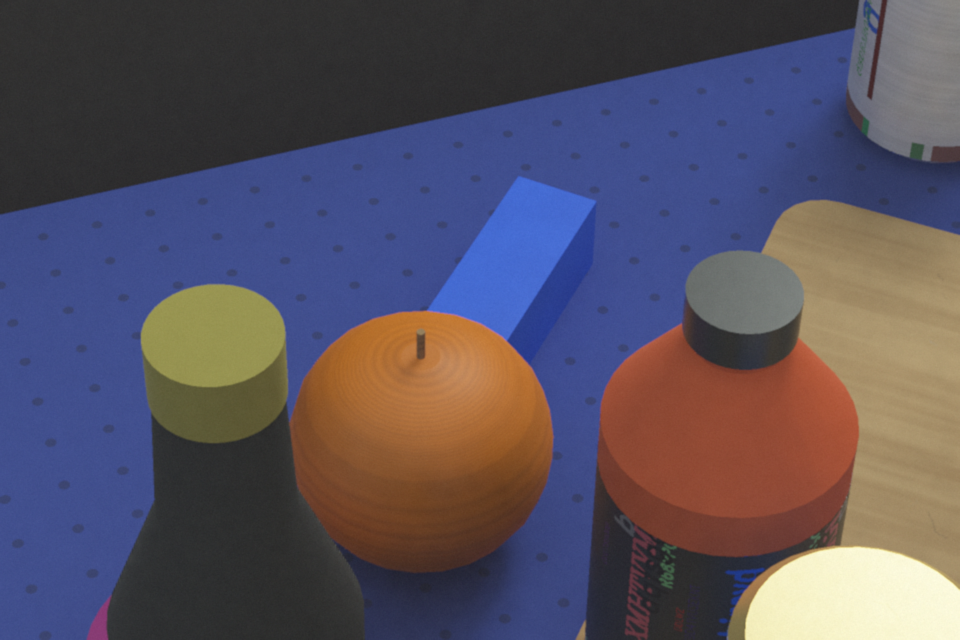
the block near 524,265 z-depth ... 858mm
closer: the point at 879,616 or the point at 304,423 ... The point at 879,616
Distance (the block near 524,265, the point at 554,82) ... 296mm
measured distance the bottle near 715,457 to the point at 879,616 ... 63mm
